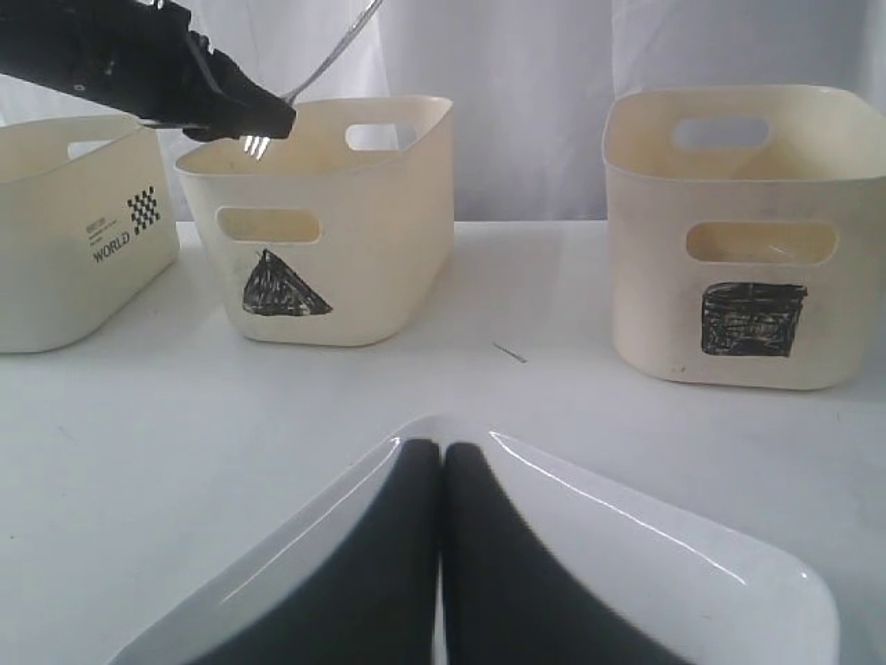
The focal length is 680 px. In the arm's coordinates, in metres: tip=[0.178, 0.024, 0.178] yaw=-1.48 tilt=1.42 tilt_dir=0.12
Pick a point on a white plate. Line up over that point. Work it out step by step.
White plate: pixel (665, 556)
Going straight down, the gripper lands: below the picture
Gap right in the picture: about 0.086 m
Gap up in the picture: about 0.148 m
Picture right, in the arm's axes = (cos(yaw), sin(yaw)) = (cos(-1.48), sin(-1.48)) = (0.091, -0.996)
Picture up, in the arm's axes = (-sin(yaw), cos(yaw)) = (0.996, 0.091)
Move = gap right * picture right + gap up * picture up = 0.086 * (0.091, -0.996) + 0.148 * (0.996, 0.091) = (0.155, -0.072) m
Target = tip + move = (0.178, 0.024) + (0.155, -0.072) = (0.333, -0.048) m
Distance to move = sqrt(0.155^2 + (-0.072)^2) = 0.171 m
Lined up before moving (within 0.02 m)? 0.171 >= 0.02, so no
